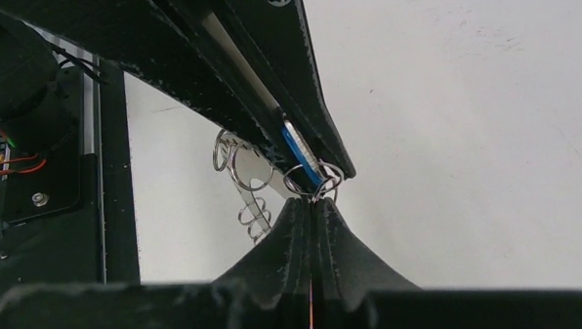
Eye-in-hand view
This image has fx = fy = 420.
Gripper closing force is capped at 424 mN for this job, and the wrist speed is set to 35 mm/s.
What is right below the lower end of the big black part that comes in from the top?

The tips of the dark gripper fingers are right below it, next to some thin metal rings.

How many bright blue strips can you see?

There is one bright blue strip.

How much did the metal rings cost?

I can't tell what the rings cost from a photo.

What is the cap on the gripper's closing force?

The closing force is capped at 424 mN.

i need the depth for the spot at 298,152
Use a full sentence.

The spot at 298,152 has a depth from the camera of 0.130 metres.

How much is the distance from the spot at 298,152 to the spot at 285,269? Use a full sentence.

The estimated distance from the spot at 285,269 to the spot at 298,152 is 0.052 metres.

whats closer to the camera the spot at 225,57 or the spot at 178,290
Use a full sentence.

Between the spot at 178,290 and the spot at 225,57, the nearer to the camera turns out to be the spot at 178,290.

